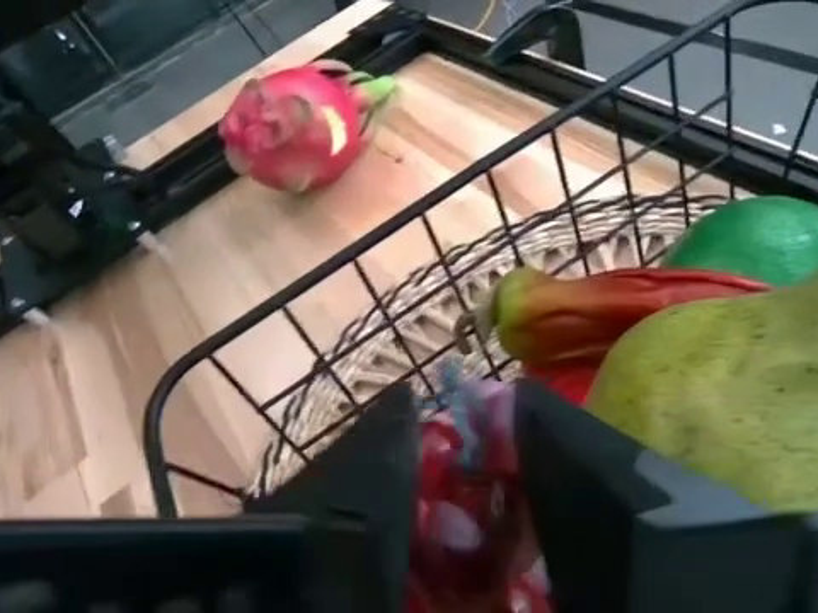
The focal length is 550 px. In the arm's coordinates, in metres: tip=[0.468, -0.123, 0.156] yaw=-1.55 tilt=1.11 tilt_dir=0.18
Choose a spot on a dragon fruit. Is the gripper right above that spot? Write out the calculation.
Dragon fruit: pixel (295, 125)
Spot straight below the gripper: (473, 398)
Gap right in the image ≈ -0.122 m
Gap up in the image ≈ 0.280 m
Image right, in the arm's axes = (cos(yaw), sin(yaw)) = (cos(-1.55), sin(-1.55)) = (0.021, -1.000)
Image up, in the arm's axes = (-sin(yaw), cos(yaw)) = (1.000, 0.021)
Move = gap right × image right + gap up × image up = -0.122 × (0.021, -1.000) + 0.280 × (1.000, 0.021) = (0.277, 0.128) m
Goal = tip + move = (0.468, -0.123) + (0.277, 0.128) = (0.745, 0.005) m
Length of the move = √(0.277² + 0.128²) = 0.305 m
Lined up (within 0.02 m)? 0.305 ≥ 0.02, so no
